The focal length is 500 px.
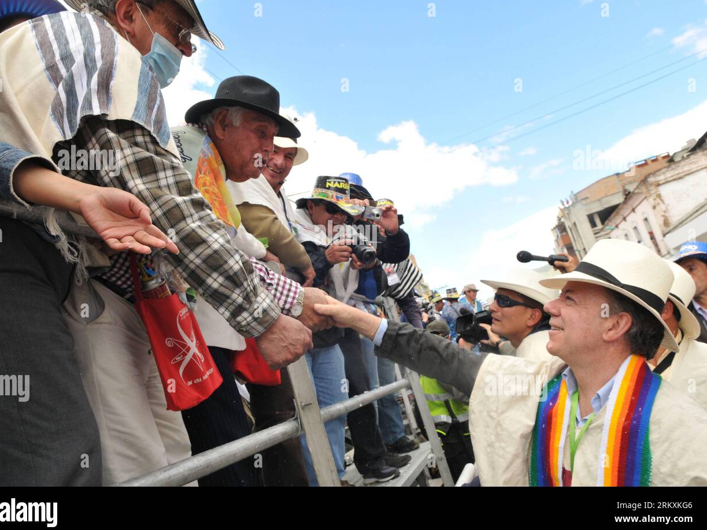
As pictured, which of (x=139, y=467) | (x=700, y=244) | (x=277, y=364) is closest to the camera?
(x=139, y=467)

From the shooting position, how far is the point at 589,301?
2.30m

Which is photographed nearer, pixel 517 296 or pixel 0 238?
pixel 0 238

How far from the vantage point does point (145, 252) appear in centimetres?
109

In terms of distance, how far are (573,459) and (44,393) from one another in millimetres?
1810

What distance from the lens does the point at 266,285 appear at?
6.60ft

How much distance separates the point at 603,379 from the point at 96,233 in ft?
6.62

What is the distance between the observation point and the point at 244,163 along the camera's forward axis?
7.12 feet

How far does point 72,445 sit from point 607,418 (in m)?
1.75

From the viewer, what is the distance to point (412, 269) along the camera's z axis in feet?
16.3

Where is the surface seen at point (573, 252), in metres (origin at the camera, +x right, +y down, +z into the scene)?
(26.64, -1.47, 60.62)

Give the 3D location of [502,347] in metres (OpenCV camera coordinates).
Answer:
(1.23, 0.68, 4.14)

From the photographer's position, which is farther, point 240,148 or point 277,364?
point 240,148

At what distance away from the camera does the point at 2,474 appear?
0.93m

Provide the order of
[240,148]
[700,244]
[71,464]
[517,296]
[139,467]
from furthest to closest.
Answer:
[700,244] > [517,296] > [240,148] > [139,467] > [71,464]

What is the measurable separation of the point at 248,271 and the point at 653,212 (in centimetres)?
3913

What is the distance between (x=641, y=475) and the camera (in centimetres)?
173

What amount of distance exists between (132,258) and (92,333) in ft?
0.80

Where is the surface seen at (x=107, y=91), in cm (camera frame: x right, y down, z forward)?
(-64, -45, 128)

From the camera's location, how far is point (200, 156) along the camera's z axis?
1969 millimetres

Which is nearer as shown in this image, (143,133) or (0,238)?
(0,238)

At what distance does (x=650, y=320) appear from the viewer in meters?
2.20

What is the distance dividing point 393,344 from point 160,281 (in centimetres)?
139
